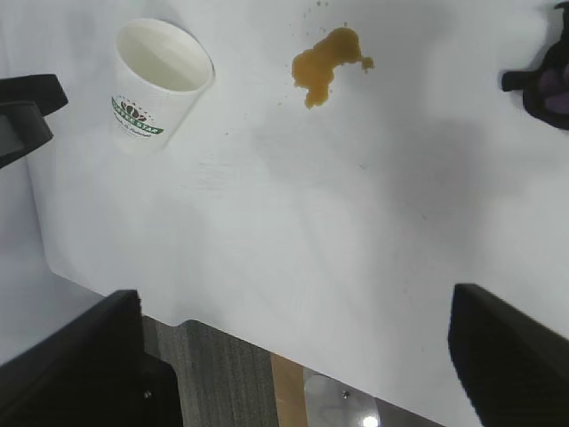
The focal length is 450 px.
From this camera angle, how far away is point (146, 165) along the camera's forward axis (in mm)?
517

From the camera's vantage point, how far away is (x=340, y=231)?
1.177 feet

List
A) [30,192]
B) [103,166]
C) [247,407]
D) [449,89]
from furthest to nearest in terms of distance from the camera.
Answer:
[247,407], [30,192], [103,166], [449,89]

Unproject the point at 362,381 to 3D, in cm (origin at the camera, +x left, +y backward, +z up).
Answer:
(-6.0, -37.0, -14.3)

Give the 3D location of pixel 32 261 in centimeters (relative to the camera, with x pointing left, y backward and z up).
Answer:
(42.8, -77.2, -9.7)

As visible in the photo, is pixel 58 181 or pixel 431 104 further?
pixel 58 181

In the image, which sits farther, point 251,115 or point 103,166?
point 103,166

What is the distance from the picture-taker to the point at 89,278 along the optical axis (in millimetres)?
662

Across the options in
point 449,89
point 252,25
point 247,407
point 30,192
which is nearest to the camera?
point 449,89

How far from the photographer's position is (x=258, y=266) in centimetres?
42.7

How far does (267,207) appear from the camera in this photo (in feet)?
1.333

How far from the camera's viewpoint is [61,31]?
0.585 m

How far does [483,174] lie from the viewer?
281 mm

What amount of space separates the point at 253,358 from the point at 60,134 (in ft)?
3.852

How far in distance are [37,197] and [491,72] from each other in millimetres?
694

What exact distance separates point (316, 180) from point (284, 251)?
0.249 ft

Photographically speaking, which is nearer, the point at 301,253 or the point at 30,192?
the point at 301,253

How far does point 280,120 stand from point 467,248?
176 mm

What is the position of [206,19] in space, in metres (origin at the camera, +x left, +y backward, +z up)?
(0.072, -0.412, 0.166)

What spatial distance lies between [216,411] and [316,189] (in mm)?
1751

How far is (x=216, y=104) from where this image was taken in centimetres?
42.4

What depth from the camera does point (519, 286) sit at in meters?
0.279

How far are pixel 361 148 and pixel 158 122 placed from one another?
7.49 inches
